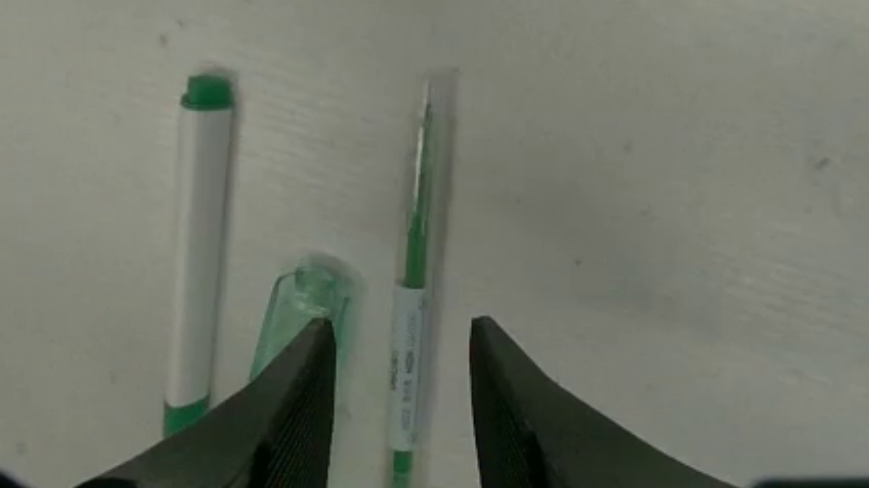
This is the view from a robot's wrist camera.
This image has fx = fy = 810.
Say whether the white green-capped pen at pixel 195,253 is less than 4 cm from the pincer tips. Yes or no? no
